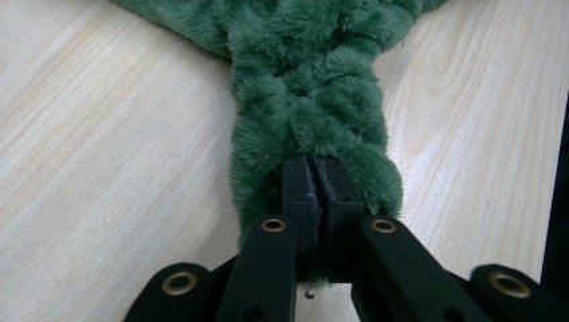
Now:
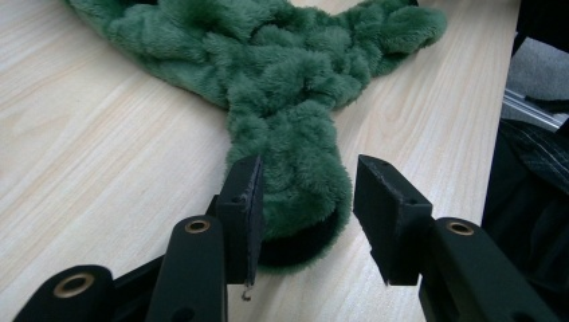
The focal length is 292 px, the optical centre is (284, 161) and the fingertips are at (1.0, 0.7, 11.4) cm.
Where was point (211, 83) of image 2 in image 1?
[203, 22]
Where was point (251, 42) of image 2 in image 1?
out of view
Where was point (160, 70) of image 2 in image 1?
[132, 1]
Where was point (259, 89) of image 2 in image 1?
[273, 32]
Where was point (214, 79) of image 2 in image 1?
[207, 16]
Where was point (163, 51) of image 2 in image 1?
out of view
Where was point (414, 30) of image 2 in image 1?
out of view
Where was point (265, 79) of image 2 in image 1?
[281, 18]
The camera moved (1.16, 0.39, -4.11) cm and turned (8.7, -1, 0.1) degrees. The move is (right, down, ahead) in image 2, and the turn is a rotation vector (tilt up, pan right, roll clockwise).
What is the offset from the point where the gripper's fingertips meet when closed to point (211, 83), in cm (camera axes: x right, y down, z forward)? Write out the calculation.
In image 1: (203, 22)
Lens distortion: small
Without the rotation = (203, 22) rotated by (-8.7, 1, -0.1) degrees = (213, 74)
Disparity in y = 74 − 83 = -9 px, too small to triangulate
Depth ≈ 17.6 cm
Right of the camera = (x − centre x) × depth / focal length = (211 − 284) × 17.6 / 292 = -4.4 cm
Down from the camera = (y − centre y) × depth / focal length = (83 − 161) × 17.6 / 292 = -4.7 cm
From the fingertips = (right, down, depth) − fingertips = (-4.4, -4.7, 17.6) − (1.0, 0.7, 11.4) = (-5.4, -5.4, 6.2) cm
Would the fingertips close on that exact spot? no
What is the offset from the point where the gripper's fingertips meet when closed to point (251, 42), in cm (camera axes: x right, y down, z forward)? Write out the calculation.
In image 1: out of view, so can't triangulate
Depth ≈ 18.6 cm
Right of the camera = (x − centre x) × depth / focal length = (251 − 284) × 18.6 / 292 = -2.1 cm
Down from the camera = (y − centre y) × depth / focal length = (42 − 161) × 18.6 / 292 = -7.6 cm
From the fingertips = (right, down, depth) − fingertips = (-2.1, -7.6, 18.6) − (1.0, 0.7, 11.4) = (-3.1, -8.3, 7.2) cm
Would the fingertips close on that exact spot? no
